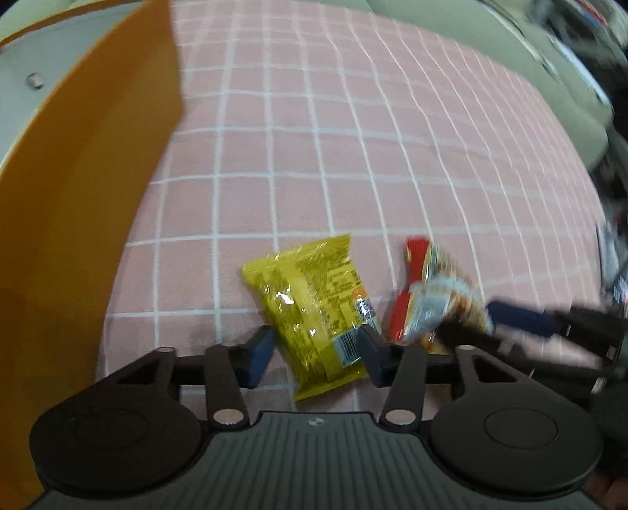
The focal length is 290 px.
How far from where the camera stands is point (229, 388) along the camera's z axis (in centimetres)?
7.3

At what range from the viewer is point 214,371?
81mm

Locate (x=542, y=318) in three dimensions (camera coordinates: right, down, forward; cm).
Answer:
(13.3, 3.2, 13.2)

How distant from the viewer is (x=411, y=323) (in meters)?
0.144

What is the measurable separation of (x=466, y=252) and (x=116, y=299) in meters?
0.230

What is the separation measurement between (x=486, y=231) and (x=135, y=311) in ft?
0.815

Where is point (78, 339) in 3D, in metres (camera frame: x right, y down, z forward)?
(-0.119, 0.039, 0.108)

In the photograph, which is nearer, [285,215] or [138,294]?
[138,294]

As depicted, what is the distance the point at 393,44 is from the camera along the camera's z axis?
0.269 m

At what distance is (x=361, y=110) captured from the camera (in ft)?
0.706

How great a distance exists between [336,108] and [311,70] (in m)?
0.055

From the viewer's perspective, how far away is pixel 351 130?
0.205m

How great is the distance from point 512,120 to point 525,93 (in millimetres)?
150

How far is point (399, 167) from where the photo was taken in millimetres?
203

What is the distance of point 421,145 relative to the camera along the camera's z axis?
216 mm

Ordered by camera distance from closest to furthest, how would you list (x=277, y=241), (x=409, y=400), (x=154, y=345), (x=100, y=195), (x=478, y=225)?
1. (x=409, y=400)
2. (x=100, y=195)
3. (x=154, y=345)
4. (x=277, y=241)
5. (x=478, y=225)

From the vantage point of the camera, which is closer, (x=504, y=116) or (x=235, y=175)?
(x=235, y=175)

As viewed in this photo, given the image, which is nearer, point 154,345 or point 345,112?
point 154,345

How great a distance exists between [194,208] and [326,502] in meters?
0.162

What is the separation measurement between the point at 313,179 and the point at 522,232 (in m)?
0.191

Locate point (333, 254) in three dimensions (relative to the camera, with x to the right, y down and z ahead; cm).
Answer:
(1.0, -0.5, 15.2)

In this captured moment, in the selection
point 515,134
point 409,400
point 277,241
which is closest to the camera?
point 409,400

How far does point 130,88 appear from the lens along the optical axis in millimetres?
108
